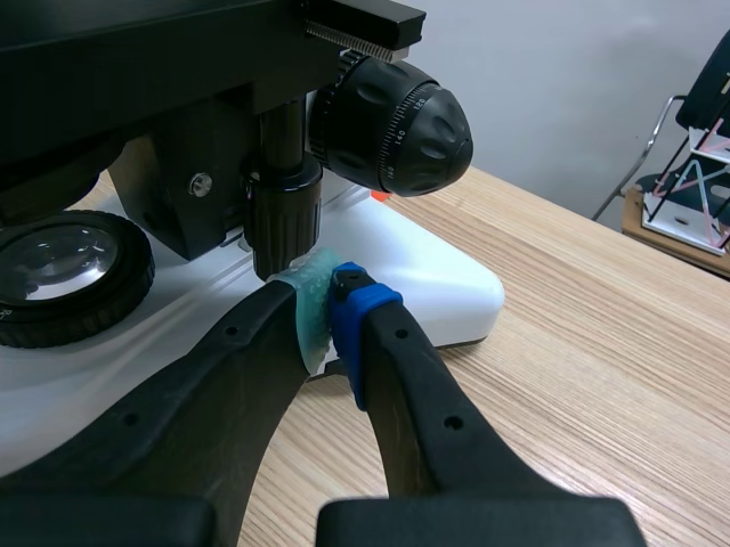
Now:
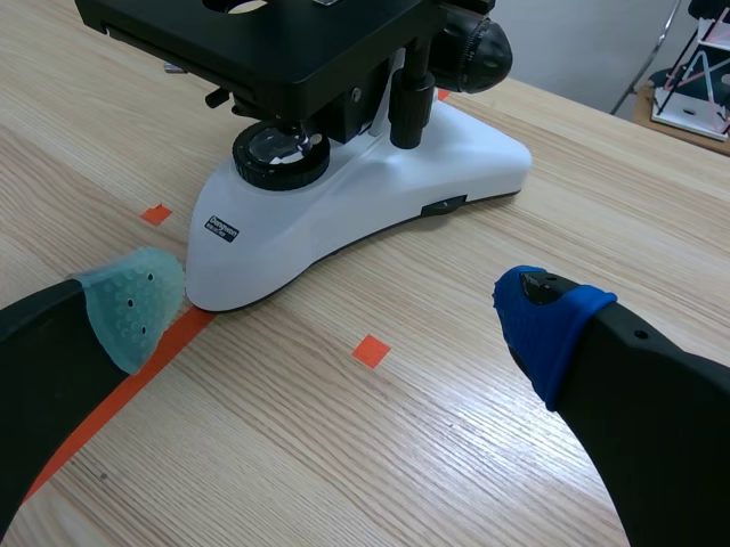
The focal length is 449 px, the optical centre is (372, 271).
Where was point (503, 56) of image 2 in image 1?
[455, 142]
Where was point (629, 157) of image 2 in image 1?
[637, 290]
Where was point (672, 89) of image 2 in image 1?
[663, 196]
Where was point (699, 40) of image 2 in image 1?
[692, 149]
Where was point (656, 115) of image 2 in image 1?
[647, 222]
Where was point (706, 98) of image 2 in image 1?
[701, 209]
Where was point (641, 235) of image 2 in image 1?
[666, 419]
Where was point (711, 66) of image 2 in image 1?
[704, 176]
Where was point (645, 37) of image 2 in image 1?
[633, 139]
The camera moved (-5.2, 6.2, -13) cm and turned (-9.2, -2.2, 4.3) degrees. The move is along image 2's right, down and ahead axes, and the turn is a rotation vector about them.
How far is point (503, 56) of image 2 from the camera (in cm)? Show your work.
Same point in image 1: (455, 142)
Lens distortion: small
With the camera's turn undone = (455, 142) rotated by (9.2, 2.2, -4.3) degrees = (465, 51)
Parallax in x = 465 - 503 = -38 px
Pixels from centre = 465 - 372 = 93 px
Depth = (focal length · move right - pixels from centre · move ahead) / parallax = (449 · (-5.2) - 93 · (-13)) / (-38) = (-2334.8 - (-1209)) / (-38) = -1125.8 / (-38) = 29.6 cm
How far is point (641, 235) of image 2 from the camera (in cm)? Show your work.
Same point in image 1: (666, 419)
Lens distortion: small
With the camera's turn undone = (666, 419) rotated by (9.2, 2.2, -4.3) degrees = (688, 323)
Parallax in y = 323 - 235 = 88 px
Pixels from centre = 323 - 271 = 52 px
Depth = (focal length · move down - pixels from centre · move ahead) / parallax = (449 · 6.2 - 52 · (-13)) / 88 = (2783.8 - (-676)) / 88 = 3459.8 / 88 = 39.3 cm
